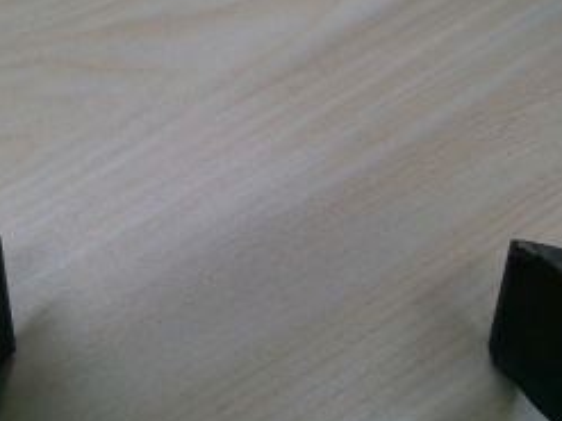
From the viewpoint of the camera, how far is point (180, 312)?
0.326ft

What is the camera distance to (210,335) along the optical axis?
0.098 metres

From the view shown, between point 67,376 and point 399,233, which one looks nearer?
point 67,376

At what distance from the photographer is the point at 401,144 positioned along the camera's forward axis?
0.414 ft

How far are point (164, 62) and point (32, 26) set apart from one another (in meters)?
0.040

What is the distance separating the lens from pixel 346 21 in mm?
144

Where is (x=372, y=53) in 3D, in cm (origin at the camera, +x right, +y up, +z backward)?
(2.3, 4.2, -13.9)

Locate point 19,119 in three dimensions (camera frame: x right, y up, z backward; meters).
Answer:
(-0.065, 0.023, -0.116)

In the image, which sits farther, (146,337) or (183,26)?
(183,26)

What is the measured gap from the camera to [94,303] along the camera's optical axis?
0.321 feet

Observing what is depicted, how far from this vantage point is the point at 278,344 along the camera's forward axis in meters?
0.099

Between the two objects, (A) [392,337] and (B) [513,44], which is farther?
(B) [513,44]

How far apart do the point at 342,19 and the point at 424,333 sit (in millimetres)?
88

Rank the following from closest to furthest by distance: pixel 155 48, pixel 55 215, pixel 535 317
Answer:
pixel 535 317
pixel 55 215
pixel 155 48

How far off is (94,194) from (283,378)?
0.058 metres

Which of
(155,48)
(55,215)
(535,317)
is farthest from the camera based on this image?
(155,48)

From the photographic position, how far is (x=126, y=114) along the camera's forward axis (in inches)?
4.74

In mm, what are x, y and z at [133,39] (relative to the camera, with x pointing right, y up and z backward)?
(-41, 47, -132)

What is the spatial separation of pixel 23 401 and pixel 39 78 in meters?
0.081

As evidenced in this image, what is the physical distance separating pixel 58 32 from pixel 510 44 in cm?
12.4

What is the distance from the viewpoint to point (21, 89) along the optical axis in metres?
0.120

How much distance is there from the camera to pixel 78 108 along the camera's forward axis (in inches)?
4.71

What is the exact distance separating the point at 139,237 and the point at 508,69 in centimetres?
10.6
